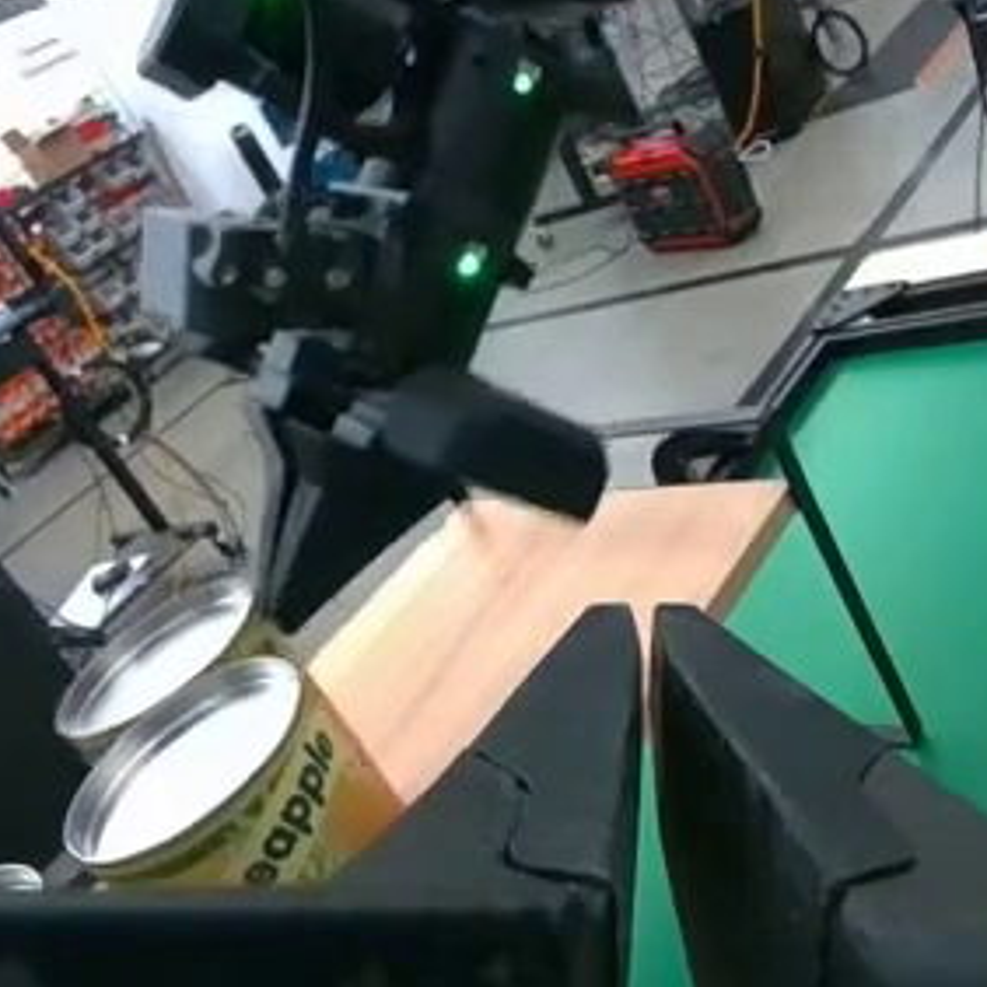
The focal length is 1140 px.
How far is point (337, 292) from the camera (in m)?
0.335
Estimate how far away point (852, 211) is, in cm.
360.3
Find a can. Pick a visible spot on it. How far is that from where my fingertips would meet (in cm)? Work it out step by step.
Where the fingertips would meet: at (644, 654), depth ≈ 11.0 cm
Can: at (204, 631), depth ≈ 34.8 cm
Ahead = object depth − fingertip depth = 34.8 − 11.0 = 23.8 cm
Right of the fingertips ≈ -11.3 cm
Down from the fingertips ≈ 3.5 cm
Straight-line distance = √(ahead² + right² + down²) = √(23.8² + (-11.3)² + 3.5²) = 26.6 cm
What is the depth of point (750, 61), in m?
4.529
